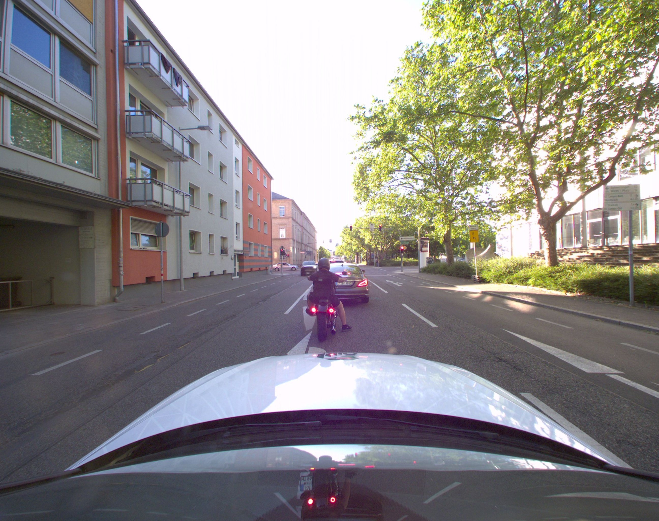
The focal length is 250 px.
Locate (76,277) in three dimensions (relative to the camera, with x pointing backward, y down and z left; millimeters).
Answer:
(-9044, 669, 9462)

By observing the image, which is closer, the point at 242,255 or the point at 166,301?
the point at 166,301

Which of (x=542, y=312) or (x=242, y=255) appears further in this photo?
(x=242, y=255)

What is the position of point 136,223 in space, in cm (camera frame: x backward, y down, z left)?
(-1088, -154, 874)

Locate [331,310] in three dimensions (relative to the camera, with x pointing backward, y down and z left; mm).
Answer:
(-4600, 945, 55)

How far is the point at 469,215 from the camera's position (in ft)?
66.9

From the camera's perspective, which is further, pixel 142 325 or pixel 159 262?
pixel 159 262

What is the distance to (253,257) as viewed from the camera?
24702 mm

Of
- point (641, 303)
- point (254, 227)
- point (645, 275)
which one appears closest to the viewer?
point (641, 303)

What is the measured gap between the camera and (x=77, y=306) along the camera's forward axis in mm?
8520

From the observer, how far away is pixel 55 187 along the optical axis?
6.78 metres

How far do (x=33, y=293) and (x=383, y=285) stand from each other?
1503 centimetres

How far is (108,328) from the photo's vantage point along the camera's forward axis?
6304mm

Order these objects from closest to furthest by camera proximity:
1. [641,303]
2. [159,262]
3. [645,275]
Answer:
[641,303] → [645,275] → [159,262]

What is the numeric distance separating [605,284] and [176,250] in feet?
59.1

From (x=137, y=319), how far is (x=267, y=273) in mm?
22805

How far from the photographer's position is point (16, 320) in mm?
6680

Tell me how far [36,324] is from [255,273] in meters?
19.3

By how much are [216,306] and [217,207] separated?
35.8 feet

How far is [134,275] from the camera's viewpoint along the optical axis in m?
10.4

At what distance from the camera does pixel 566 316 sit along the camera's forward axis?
6706 millimetres

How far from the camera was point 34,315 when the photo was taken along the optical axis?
7.27 metres

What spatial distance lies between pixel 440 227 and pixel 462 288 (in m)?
9.98
